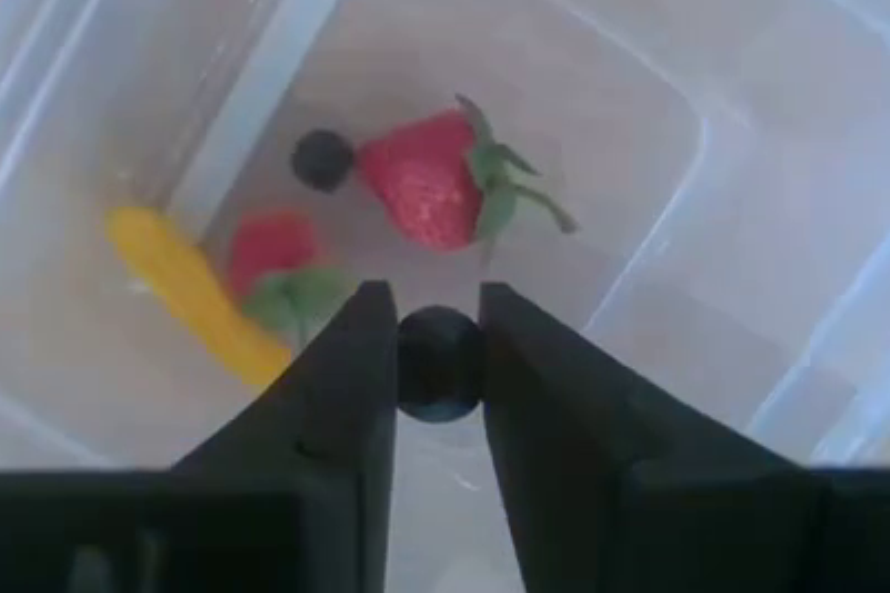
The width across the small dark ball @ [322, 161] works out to 0.015 m.
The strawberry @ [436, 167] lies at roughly 0.165 m from the camera.
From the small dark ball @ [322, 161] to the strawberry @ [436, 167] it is 0.035 m.
